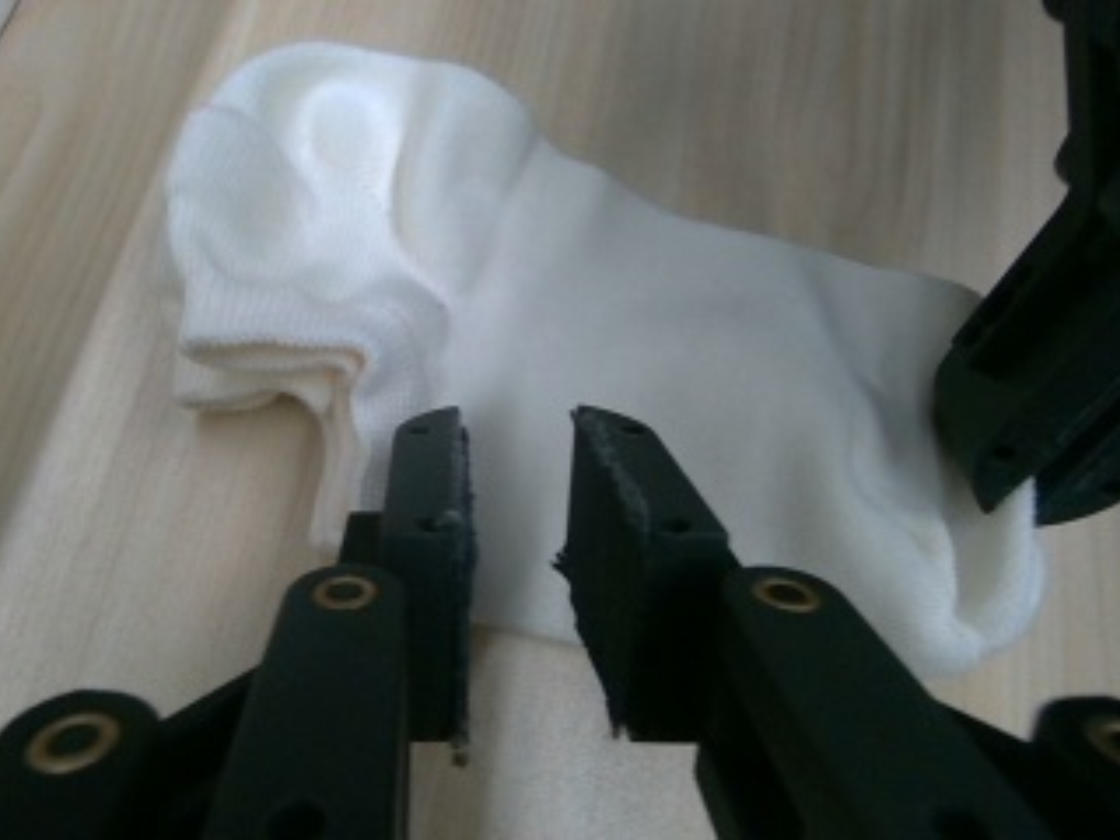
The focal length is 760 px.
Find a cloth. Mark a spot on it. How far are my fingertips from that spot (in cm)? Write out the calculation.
Where the fingertips would meet: at (516, 470), depth ≈ 11.4 cm
Cloth: at (421, 267), depth ≈ 11.9 cm
Ahead = object depth - fingertip depth = 11.9 - 11.4 = 0.5 cm
Right of the fingertips ≈ -1.4 cm
Down from the fingertips ≈ -3.1 cm
Total distance = √(ahead² + right² + down²) = √(0.5² + (-1.4)² + (-3.1)²) = 3.4 cm
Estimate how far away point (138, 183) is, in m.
0.140
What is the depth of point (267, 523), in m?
0.126
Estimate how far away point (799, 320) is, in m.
0.129
